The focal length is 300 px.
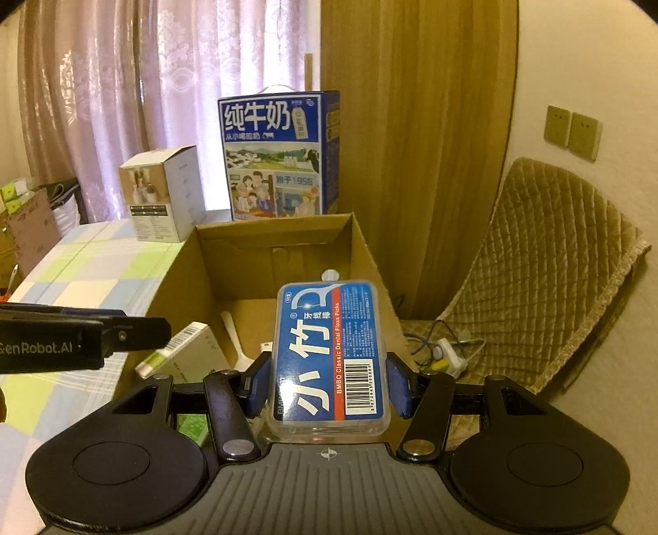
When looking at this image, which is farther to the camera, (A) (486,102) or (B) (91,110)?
(B) (91,110)

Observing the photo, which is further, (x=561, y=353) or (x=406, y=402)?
(x=561, y=353)

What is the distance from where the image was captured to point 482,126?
64.5 centimetres

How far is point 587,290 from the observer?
395 millimetres

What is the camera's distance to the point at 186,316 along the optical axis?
330mm

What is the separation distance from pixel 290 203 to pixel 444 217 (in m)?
0.449

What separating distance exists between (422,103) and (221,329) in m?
0.646

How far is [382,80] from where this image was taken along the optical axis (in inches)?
22.58

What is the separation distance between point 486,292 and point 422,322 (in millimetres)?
221

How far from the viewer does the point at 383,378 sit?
120 mm

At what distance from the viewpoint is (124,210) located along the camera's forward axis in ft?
4.783

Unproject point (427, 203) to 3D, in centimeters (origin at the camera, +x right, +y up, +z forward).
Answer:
(26.8, 21.8, 77.2)

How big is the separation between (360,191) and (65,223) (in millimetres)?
1561

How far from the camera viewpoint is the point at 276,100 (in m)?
0.475

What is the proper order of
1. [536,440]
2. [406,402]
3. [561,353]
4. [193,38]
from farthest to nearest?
[193,38]
[561,353]
[406,402]
[536,440]

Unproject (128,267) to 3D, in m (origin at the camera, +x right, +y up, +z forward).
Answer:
(-0.404, 0.035, 0.534)

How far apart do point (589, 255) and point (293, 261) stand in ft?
1.676

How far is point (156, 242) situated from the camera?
23.99 inches

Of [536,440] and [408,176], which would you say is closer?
[536,440]

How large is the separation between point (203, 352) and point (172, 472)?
20.7 centimetres

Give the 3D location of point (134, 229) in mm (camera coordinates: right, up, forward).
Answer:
(-443, 128, 600)

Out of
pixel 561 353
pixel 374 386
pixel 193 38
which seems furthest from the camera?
pixel 193 38

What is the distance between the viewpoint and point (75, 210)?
4.136 feet
